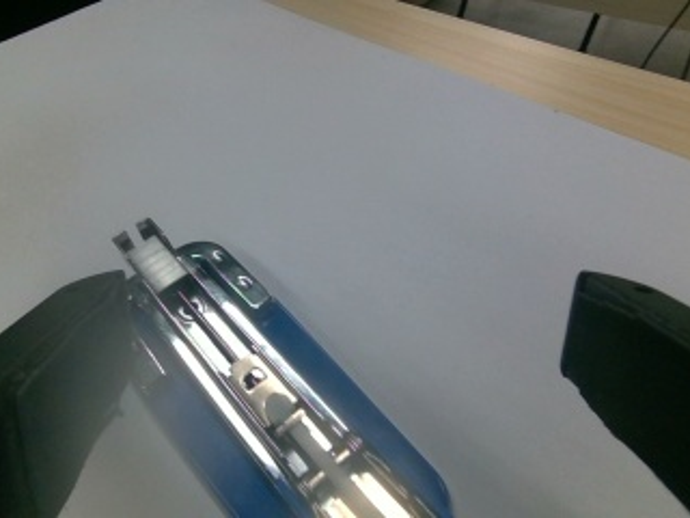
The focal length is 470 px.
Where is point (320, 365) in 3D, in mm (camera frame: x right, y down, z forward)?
(-8, 34, 151)

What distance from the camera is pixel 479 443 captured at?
0.145 m

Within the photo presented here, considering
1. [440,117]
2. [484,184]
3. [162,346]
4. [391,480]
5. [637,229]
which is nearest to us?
[391,480]

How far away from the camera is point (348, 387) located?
0.147 metres

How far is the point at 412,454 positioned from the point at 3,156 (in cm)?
28.2

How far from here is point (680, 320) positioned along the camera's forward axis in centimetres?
7.6

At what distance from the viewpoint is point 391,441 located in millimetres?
135

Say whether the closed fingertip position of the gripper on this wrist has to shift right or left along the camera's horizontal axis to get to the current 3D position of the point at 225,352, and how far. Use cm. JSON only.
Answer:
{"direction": "left", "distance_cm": 3.4}

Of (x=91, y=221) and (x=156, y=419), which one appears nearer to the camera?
(x=156, y=419)

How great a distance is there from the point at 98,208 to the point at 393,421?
0.176 metres

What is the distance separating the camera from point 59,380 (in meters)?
0.061

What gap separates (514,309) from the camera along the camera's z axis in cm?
17.5

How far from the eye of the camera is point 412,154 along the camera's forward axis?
235 mm

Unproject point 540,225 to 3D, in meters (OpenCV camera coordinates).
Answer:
(0.080, -0.014, 0.200)

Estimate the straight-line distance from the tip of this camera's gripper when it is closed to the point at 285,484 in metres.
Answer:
0.052

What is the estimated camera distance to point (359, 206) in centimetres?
21.4

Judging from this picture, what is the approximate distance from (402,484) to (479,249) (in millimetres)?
108

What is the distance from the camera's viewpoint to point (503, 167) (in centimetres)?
22.4

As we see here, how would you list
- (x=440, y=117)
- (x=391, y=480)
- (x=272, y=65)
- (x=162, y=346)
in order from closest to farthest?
(x=391, y=480) < (x=162, y=346) < (x=440, y=117) < (x=272, y=65)

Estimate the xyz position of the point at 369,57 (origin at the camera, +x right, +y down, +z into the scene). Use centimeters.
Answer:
(1.5, -12.8, 29.9)

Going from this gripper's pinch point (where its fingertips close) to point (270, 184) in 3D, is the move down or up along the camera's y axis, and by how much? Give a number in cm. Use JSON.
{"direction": "up", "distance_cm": 4.3}

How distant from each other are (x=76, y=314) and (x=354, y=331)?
115mm

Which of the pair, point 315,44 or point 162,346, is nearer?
point 162,346

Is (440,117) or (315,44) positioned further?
(315,44)

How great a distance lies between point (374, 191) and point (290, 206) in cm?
4.0

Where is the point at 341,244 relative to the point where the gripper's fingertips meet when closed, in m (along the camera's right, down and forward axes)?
(0.000, -0.012, 0.087)

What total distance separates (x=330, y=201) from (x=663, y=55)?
4.118 feet
